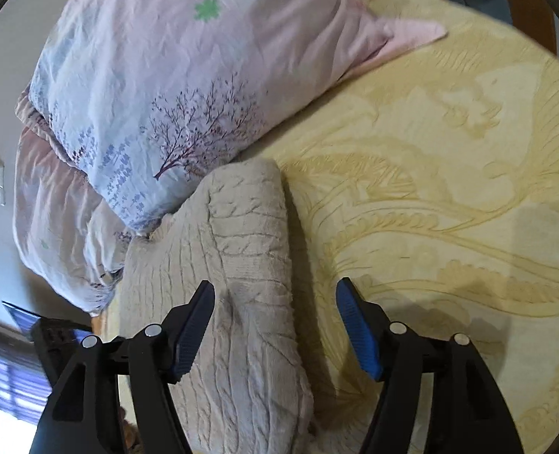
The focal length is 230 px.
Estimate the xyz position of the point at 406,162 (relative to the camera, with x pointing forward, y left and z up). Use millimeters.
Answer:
(126, -79, 40)

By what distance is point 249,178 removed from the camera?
159mm

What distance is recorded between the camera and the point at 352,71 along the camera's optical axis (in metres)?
0.169

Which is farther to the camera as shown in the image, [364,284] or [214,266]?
[214,266]

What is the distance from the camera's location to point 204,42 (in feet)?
0.438

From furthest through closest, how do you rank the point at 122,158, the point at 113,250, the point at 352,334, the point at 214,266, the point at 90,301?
the point at 90,301, the point at 113,250, the point at 122,158, the point at 214,266, the point at 352,334

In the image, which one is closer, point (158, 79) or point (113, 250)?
point (158, 79)

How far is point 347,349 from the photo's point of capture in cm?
11.3

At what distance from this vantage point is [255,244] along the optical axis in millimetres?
134

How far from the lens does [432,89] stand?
12.3 cm

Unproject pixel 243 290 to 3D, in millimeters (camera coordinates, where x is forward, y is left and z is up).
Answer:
(125, 20, -35)

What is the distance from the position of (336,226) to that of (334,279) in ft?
0.109

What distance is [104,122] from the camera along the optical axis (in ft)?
0.580

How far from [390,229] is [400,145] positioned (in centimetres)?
5.8

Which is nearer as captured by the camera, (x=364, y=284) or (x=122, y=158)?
(x=364, y=284)

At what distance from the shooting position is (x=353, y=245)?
13.3 cm

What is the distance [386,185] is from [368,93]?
0.090m

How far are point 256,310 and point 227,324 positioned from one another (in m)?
0.023

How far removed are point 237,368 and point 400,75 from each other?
238 millimetres

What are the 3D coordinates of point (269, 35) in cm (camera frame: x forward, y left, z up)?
(13.4, 0.7, 14.6)

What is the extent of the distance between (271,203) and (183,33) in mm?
157

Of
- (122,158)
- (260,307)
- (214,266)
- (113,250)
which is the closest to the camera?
(260,307)

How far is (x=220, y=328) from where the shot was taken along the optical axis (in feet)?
0.407
